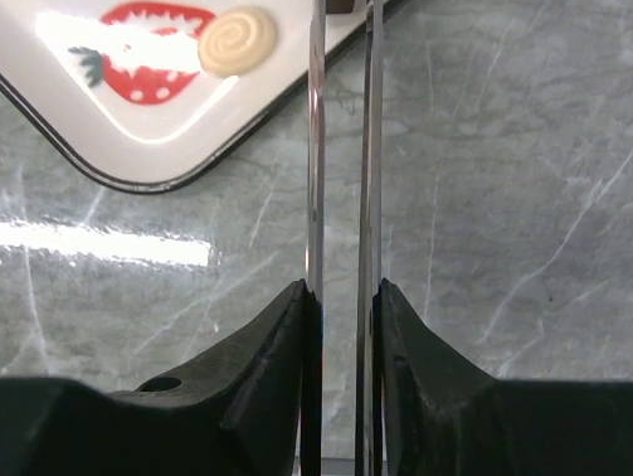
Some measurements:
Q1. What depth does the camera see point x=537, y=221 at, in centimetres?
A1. 26.0 centimetres

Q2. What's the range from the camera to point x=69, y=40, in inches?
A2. 9.3 inches

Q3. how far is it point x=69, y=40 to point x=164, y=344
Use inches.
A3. 6.1 inches

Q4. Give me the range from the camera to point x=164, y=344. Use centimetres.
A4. 27.1 centimetres

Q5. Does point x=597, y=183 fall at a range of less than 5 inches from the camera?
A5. No

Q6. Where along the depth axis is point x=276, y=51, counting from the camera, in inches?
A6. 9.3 inches

